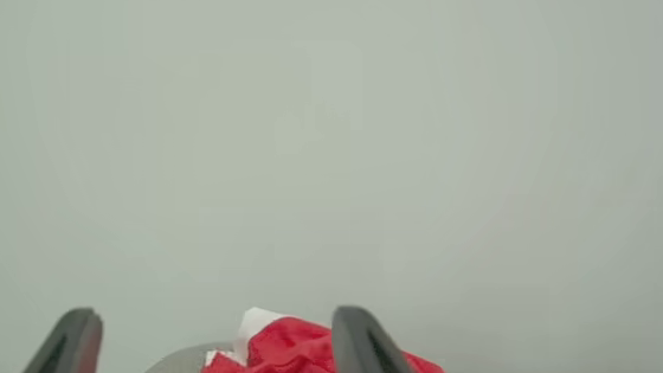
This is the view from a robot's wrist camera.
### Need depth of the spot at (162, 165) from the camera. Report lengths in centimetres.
~61.0 centimetres

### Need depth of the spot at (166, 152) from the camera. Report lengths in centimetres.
~60.5 centimetres

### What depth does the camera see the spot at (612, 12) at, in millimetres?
~531 millimetres

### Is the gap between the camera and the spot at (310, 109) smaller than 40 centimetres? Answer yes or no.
no

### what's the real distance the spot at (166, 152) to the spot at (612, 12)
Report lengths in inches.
~16.1 inches

